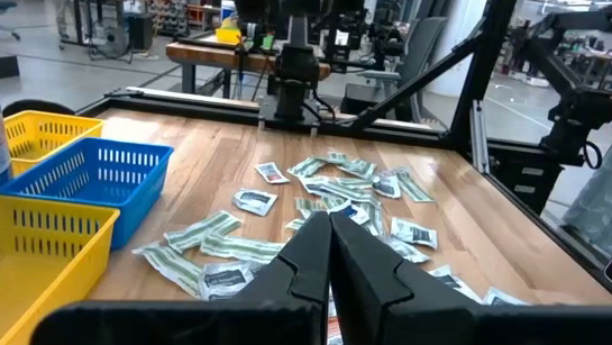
How far do you reckon the spot at pixel (446, 139) is from the spot at pixel (372, 183) in centimeters?
=> They're about 29.8 cm apart.
43 cm — is the spot at pixel (477, 51) closer than that to the camera? Answer yes or no.
=> no
the depth at the spot at pixel (394, 229) in centimeters?
=> Close to 44.8 cm.
Would you say the spot at pixel (183, 100) lies more than 41 cm from where the camera is? Answer yes or no.
=> yes
Looking at this photo, what's the depth of the spot at pixel (529, 277) in centimeters?
=> I'd say 40.4 cm.
The spot at pixel (446, 139) is less than 200 cm from camera, true? Answer yes or no.
=> yes
Could you estimate how far the spot at pixel (210, 132) is from the camera in centimeters?
=> The spot at pixel (210, 132) sits about 67.7 cm away.
